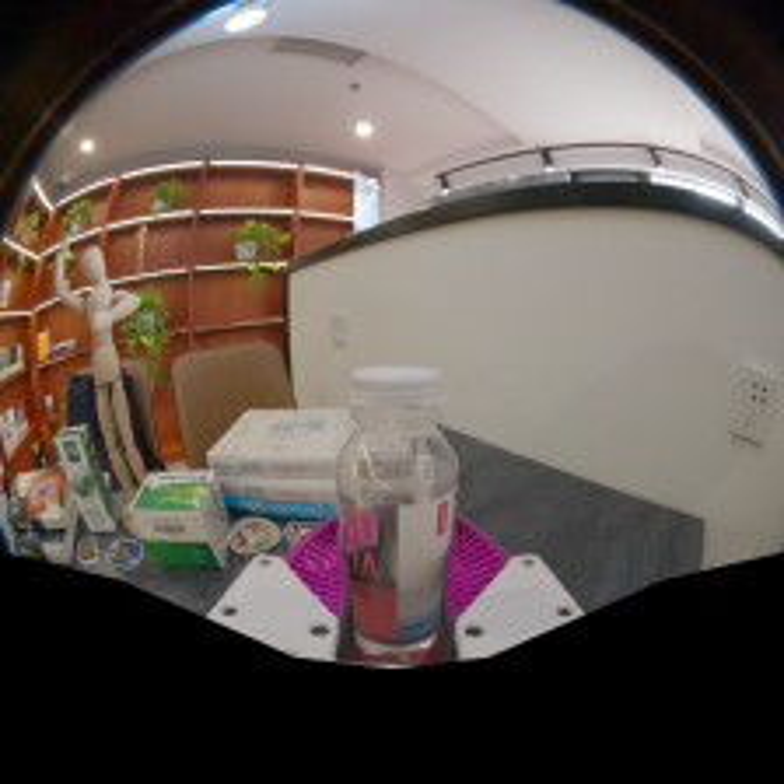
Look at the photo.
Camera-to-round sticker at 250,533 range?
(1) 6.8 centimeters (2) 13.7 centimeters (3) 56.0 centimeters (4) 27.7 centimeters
(4)
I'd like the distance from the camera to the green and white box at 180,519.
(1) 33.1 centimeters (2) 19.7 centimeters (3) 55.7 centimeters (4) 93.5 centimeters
(2)
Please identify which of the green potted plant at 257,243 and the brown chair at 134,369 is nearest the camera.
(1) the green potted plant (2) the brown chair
(2)
